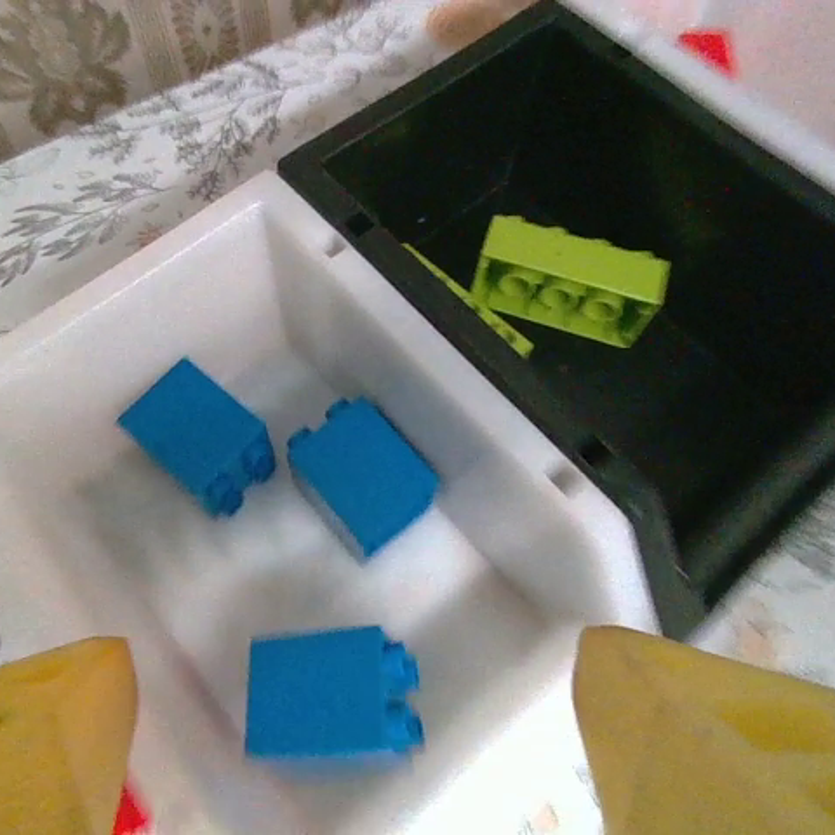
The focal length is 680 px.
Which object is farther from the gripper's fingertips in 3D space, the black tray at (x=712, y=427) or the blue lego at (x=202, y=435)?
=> the black tray
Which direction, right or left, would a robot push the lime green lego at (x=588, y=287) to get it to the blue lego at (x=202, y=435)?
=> left
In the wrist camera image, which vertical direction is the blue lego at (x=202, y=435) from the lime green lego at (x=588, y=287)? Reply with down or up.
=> down
